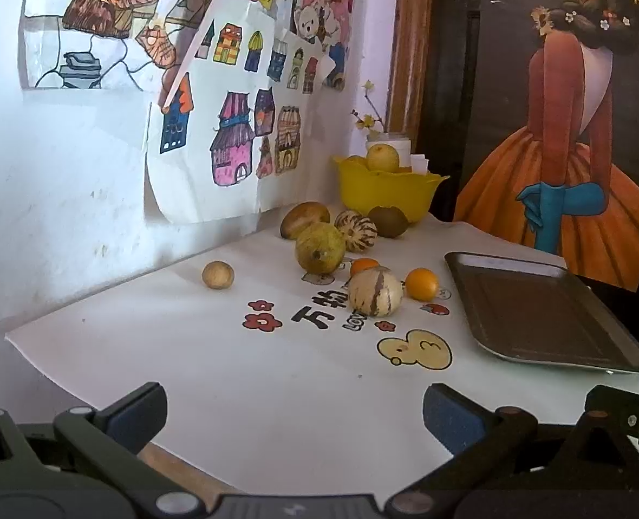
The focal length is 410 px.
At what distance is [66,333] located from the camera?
237mm

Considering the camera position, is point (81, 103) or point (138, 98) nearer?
point (81, 103)

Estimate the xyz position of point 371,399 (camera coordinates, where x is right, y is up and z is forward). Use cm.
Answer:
(3.3, -8.6, 23.8)

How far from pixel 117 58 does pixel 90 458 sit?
313 mm

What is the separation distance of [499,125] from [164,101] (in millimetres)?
853

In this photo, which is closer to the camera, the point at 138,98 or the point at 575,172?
the point at 138,98

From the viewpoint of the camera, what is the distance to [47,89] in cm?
21.8

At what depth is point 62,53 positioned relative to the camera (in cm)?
21.7

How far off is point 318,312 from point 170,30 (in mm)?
293

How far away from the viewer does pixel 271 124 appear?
513mm

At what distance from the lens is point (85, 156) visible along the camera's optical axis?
27.0cm

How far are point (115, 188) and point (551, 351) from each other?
417 mm

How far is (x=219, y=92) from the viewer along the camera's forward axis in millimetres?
394

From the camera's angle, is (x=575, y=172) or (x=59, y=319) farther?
(x=575, y=172)

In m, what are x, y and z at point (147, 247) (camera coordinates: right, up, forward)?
(-0.165, 0.013, 0.363)

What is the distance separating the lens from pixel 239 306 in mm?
332

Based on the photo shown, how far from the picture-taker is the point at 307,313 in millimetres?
339
